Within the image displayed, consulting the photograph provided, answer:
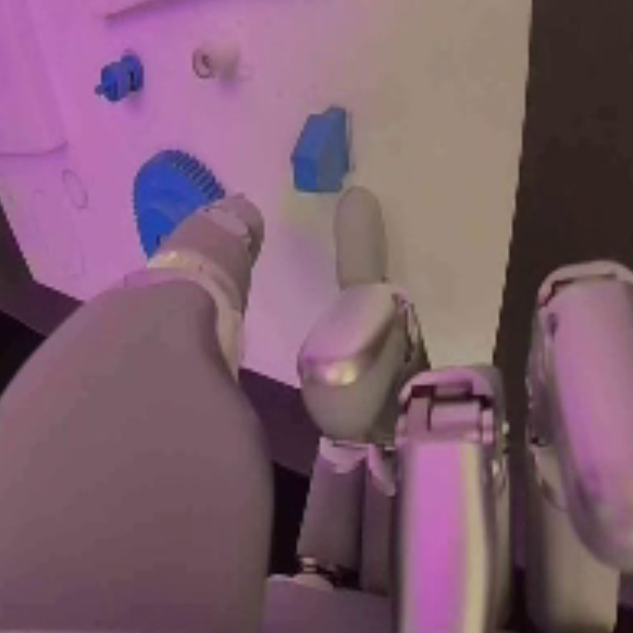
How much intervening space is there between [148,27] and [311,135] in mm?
87

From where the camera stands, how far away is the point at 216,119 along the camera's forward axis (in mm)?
181

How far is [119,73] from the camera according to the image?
0.17 meters

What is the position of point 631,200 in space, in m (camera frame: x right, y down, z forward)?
(0.107, -0.032, 0.129)

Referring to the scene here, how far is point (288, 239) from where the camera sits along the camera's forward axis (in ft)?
0.66

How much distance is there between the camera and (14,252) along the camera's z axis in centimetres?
37.2

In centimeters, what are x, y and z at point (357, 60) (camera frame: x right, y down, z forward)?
(1.4, -6.9, 14.2)

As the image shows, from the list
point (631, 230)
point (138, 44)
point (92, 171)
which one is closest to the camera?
point (631, 230)

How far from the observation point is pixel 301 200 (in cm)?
18.7

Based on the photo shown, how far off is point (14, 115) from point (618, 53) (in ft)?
0.99

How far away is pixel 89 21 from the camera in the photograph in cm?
17.7

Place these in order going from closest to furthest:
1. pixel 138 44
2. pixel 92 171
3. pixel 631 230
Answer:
1. pixel 631 230
2. pixel 138 44
3. pixel 92 171

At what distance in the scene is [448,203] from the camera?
16.0 centimetres

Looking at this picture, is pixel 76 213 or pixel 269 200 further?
pixel 76 213

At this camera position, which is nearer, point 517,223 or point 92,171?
point 517,223

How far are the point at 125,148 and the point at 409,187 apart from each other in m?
0.15

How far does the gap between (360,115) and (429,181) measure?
3.1 cm

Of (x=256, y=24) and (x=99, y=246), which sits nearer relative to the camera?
(x=256, y=24)

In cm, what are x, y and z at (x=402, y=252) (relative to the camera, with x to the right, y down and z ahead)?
(3.5, -2.1, 18.0)

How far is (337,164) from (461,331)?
80 millimetres

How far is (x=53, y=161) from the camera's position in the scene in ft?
0.83

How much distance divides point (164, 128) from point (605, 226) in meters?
0.19

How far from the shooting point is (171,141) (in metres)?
0.20
